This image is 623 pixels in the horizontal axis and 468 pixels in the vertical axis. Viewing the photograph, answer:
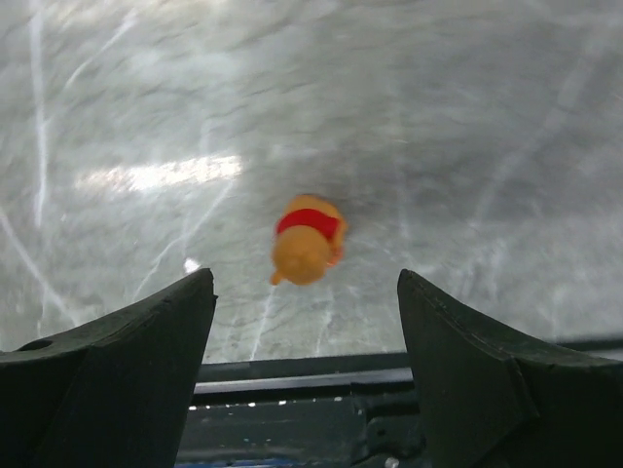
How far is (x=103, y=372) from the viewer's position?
2.91 inches

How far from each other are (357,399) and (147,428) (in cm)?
18.6

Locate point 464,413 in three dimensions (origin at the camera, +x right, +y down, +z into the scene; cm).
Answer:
(3.1, 3.9, 8.1)

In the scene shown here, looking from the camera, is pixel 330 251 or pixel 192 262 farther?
pixel 192 262

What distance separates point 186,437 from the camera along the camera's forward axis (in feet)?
0.882

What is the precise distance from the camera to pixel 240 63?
0.165m

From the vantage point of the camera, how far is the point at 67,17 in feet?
0.517

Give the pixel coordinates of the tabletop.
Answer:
(467,117)

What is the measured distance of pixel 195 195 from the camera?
0.630 ft

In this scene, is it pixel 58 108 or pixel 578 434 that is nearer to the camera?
pixel 578 434

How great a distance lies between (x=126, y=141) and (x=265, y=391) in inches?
6.89

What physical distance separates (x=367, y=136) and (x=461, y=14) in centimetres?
6.2

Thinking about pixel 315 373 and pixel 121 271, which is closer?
pixel 121 271

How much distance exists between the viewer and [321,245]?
0.161 metres

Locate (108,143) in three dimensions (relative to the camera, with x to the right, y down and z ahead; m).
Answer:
(-0.100, -0.042, 0.181)

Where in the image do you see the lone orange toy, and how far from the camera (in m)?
(307, 239), 0.159 m

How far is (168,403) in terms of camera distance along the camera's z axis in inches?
4.12

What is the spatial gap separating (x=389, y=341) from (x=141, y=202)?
0.162 meters

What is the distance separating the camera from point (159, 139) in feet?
0.590
